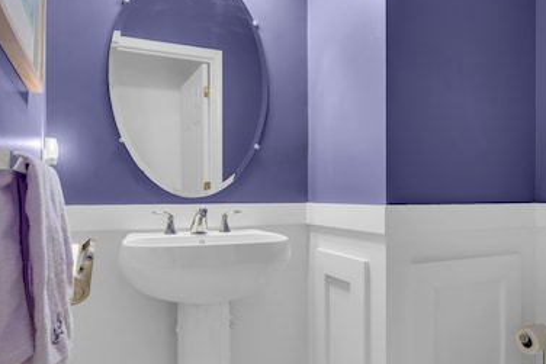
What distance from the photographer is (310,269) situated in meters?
1.86

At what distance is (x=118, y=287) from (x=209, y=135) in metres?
0.69

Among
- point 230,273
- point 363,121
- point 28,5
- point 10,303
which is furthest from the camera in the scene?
point 363,121

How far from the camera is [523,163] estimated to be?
1633mm

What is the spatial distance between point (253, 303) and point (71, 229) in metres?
0.75

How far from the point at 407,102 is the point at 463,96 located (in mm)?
269

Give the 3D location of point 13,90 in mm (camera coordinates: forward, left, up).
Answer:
(927, 538, 189)

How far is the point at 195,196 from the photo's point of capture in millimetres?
1723

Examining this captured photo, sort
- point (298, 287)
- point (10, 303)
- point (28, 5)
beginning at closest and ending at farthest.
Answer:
point (10, 303) → point (28, 5) → point (298, 287)

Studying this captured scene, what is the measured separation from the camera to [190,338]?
146 centimetres

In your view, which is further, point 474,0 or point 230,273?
point 474,0

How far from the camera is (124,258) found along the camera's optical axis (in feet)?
4.32

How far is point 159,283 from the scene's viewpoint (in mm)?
1268

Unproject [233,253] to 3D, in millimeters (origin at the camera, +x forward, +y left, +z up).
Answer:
(1239, 114, -211)

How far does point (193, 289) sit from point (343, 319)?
2.10 ft

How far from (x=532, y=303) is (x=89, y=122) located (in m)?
1.84

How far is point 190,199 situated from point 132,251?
479 mm

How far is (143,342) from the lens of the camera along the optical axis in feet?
5.31

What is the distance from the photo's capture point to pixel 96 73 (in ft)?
5.34

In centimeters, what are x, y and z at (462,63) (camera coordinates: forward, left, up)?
(153, -70, 44)

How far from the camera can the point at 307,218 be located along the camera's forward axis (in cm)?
186

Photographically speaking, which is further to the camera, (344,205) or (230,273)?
(344,205)
